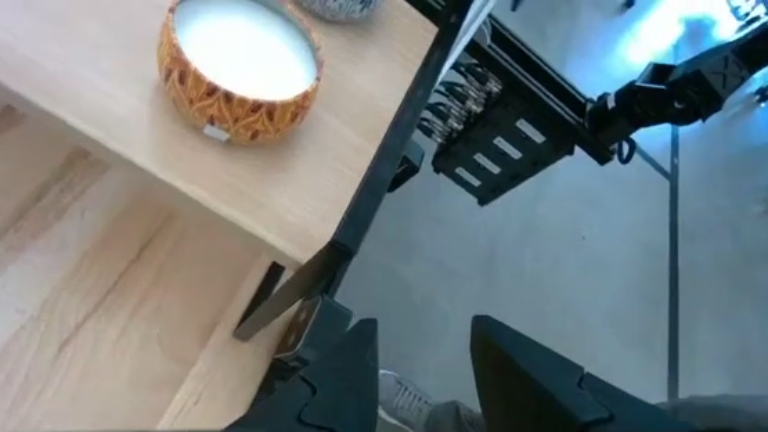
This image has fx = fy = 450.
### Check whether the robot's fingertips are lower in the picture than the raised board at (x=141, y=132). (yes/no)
Yes

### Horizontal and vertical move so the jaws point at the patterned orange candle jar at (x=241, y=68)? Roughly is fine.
64 millimeters left and 64 millimeters up

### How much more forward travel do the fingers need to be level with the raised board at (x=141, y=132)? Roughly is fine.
88 millimeters

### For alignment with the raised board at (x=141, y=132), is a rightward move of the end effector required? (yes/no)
No

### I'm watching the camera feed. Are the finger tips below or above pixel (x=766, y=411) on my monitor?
Above

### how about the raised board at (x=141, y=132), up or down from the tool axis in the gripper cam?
Up

